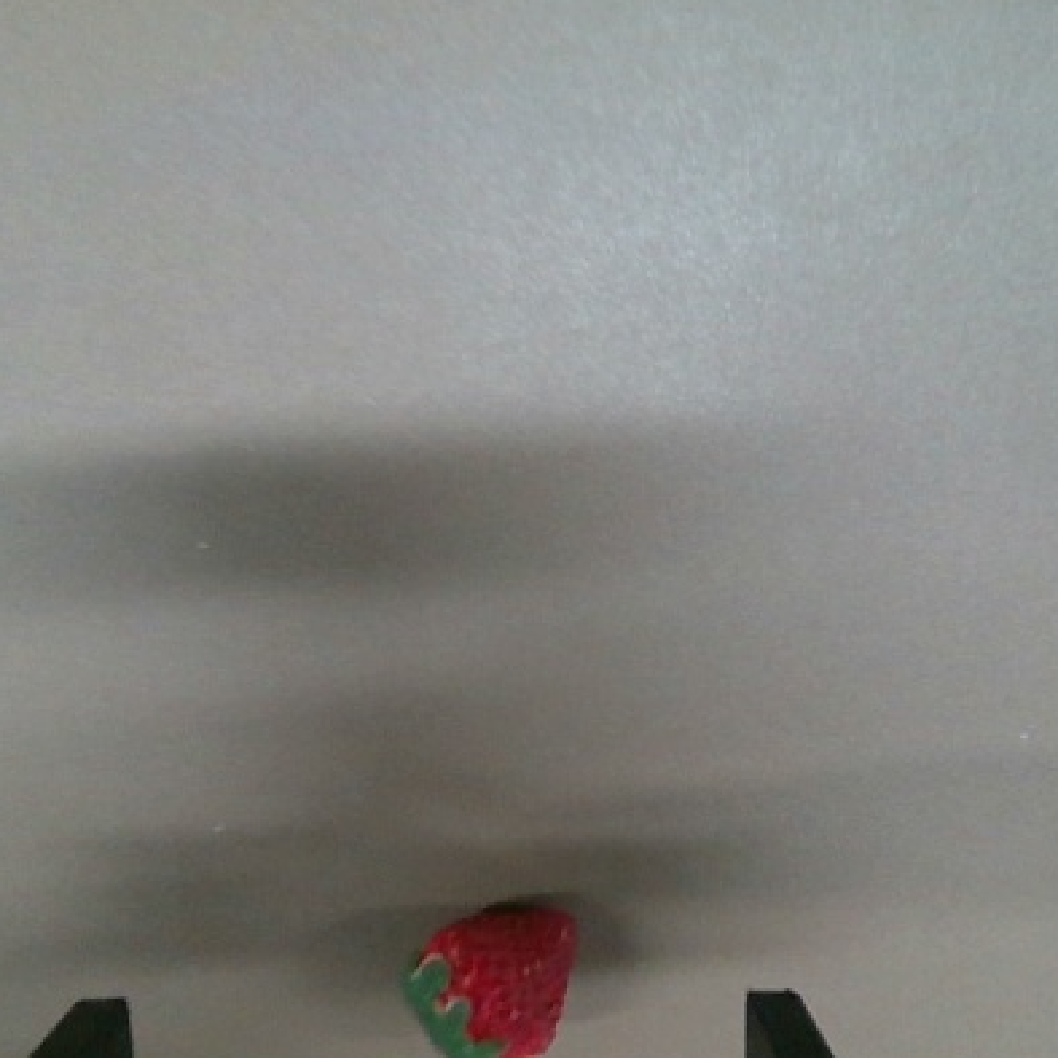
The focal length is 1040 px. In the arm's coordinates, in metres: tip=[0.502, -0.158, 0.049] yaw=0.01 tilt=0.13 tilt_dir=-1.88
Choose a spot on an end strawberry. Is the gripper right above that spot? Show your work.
End strawberry: at (498, 992)
Where the gripper would land: (468, 843)
Gap right in the image ≈ 0.007 m
Gap up in the image ≈ -0.021 m
Image right, in the arm's axes = (cos(yaw), sin(yaw)) = (cos(0.01), sin(0.01)) = (1.000, 0.010)
Image up, in the arm's axes = (-sin(yaw), cos(yaw)) = (-0.010, 1.000)
Move = gap right * image right + gap up * image up = 0.007 * (1.000, 0.010) + (-0.021) * (-0.010, 1.000) = (0.007, -0.021) m
Goal = tip + move = (0.502, -0.158) + (0.007, -0.021) = (0.509, -0.179) m
Length of the move = sqrt(0.007^2 + (-0.021)^2) = 0.022 m
Lined up (within 0.02 m)? 0.022 >= 0.02, so no
